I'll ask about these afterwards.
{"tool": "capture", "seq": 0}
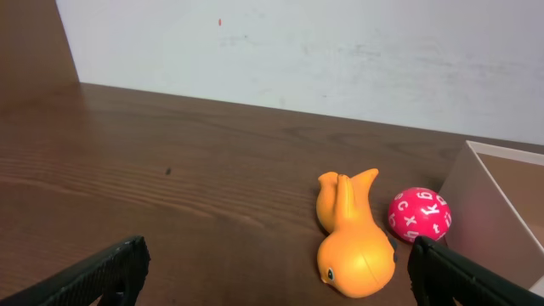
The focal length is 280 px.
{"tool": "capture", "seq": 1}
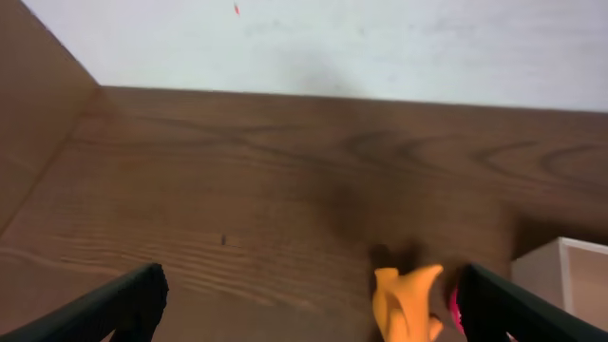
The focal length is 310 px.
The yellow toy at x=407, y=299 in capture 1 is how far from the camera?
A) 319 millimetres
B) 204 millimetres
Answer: A
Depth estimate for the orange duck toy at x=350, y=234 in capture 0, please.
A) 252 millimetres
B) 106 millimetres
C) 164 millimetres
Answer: A
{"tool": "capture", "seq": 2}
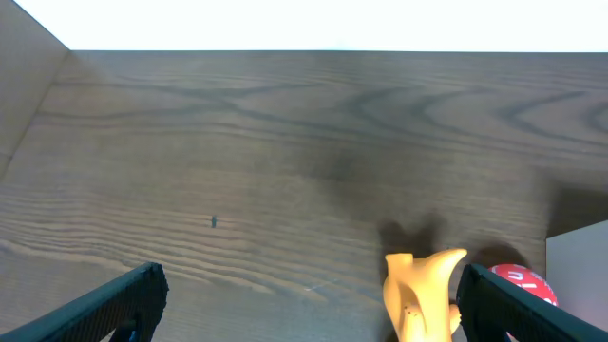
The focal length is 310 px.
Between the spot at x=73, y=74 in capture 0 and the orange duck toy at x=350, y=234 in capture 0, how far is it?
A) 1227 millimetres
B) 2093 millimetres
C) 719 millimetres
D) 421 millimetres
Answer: C
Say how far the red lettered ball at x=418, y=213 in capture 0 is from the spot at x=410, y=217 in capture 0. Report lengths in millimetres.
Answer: 9 millimetres
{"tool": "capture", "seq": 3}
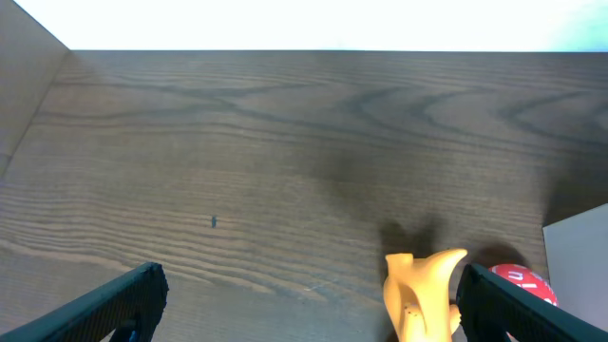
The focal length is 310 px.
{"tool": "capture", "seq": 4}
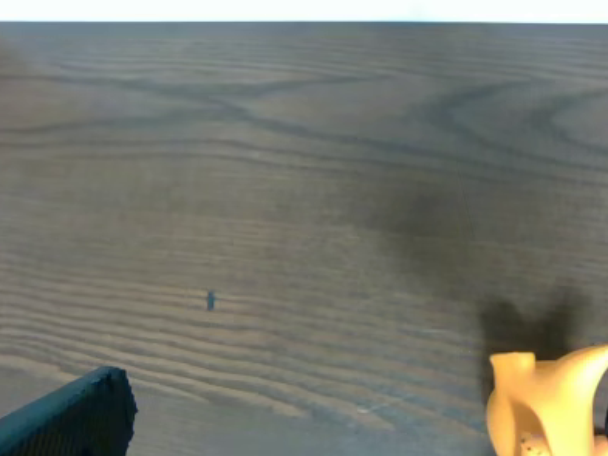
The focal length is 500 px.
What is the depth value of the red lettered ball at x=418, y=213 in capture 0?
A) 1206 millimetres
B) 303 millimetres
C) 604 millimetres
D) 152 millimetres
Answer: B
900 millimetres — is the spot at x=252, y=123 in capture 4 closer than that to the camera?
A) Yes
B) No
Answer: A
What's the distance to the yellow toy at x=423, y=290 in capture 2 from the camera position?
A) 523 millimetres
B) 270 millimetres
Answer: B
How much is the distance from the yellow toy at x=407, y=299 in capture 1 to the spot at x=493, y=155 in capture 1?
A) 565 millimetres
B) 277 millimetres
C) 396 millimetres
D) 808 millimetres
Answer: B
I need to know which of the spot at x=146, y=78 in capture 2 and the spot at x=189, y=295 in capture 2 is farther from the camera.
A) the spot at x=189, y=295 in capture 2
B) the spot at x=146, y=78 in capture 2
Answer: B
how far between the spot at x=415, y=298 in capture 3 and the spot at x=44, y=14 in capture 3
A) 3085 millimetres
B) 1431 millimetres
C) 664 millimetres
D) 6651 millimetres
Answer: C
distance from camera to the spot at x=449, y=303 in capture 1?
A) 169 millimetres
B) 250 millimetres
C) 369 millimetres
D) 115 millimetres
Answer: C
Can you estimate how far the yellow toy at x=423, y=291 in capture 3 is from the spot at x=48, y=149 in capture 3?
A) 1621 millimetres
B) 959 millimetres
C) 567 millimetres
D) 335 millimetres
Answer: C
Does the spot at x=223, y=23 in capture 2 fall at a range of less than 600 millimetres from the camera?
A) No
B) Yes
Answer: B
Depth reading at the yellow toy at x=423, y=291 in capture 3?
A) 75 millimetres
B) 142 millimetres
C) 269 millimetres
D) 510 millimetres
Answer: C
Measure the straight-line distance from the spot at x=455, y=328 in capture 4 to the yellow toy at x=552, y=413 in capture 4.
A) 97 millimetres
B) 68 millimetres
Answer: A
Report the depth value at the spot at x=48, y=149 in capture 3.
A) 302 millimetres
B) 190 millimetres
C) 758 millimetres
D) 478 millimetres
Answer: D
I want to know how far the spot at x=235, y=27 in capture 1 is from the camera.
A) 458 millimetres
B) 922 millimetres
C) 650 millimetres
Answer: A
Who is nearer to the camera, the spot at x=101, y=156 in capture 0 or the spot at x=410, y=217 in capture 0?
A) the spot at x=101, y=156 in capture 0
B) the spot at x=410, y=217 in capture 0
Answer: B
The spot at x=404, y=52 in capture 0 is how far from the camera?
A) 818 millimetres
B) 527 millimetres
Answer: B
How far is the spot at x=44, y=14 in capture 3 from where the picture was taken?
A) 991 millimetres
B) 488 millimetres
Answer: B
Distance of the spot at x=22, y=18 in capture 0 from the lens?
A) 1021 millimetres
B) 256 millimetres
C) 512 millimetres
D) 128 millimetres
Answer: C
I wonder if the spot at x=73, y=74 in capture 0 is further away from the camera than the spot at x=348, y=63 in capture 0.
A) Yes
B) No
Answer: A
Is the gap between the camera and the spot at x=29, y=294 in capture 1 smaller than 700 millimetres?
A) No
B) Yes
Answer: B
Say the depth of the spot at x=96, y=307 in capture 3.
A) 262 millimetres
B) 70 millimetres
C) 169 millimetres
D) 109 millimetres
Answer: B
